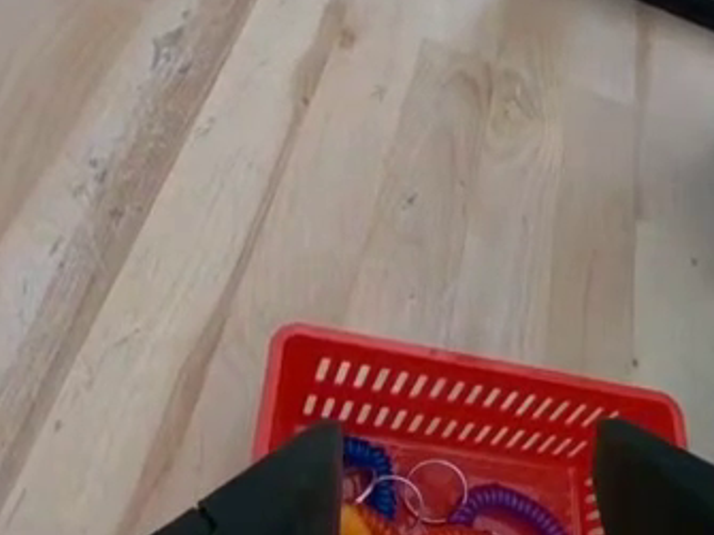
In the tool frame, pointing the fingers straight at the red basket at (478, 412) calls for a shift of 0.8 inches right and 2.6 inches down.
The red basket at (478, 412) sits 10.4 inches from the camera.
